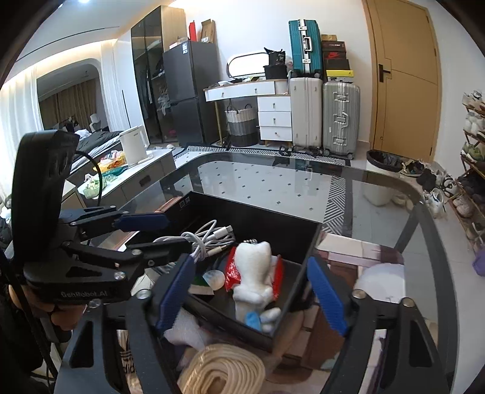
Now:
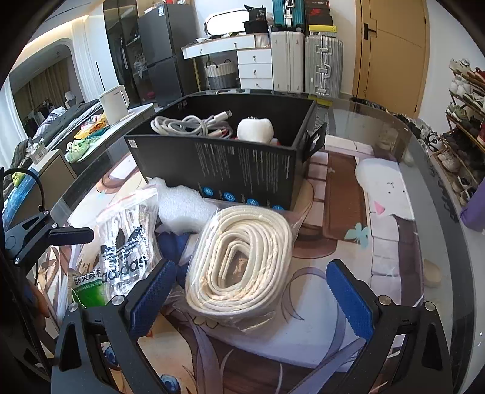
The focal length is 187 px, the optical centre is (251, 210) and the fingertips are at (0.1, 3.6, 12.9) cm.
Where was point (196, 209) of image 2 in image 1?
[192, 335]
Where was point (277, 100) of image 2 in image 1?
[281, 218]
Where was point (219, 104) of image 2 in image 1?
[222, 207]
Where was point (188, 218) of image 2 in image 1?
[184, 341]
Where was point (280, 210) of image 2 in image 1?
[260, 351]
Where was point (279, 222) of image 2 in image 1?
[256, 366]
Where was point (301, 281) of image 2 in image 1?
out of view
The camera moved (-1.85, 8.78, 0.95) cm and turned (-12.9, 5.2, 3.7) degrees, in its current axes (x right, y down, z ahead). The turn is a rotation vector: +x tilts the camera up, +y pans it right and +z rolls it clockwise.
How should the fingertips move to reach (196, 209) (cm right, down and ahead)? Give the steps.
Same point in image 1: (192, 335)
Lens distortion: too large to triangulate
Depth ≈ 14.2 cm
Right of the camera = (x - centre x) · depth / focal length = (196 - 251) · 14.2 / 187 = -4.2 cm
Down from the camera = (y - centre y) · depth / focal length = (209 - 210) · 14.2 / 187 = -0.1 cm
From the fingertips = (right, down, depth) - fingertips = (-4.2, -0.1, 14.2) - (0.1, 3.6, 12.9) = (-4.3, -3.7, 1.3) cm
Is that point where the fingertips would close? no
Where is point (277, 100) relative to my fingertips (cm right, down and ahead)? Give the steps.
Same point in image 1: (281, 218)
Lens distortion: too large to triangulate
Depth ≈ 18.1 cm
Right of the camera ≈ 2.9 cm
Down from the camera ≈ -12.2 cm
From the fingertips = (right, down, depth) - fingertips = (2.9, -12.2, 18.1) - (0.1, 3.6, 12.9) = (2.8, -15.8, 5.2) cm
Is that point where the fingertips would close? no
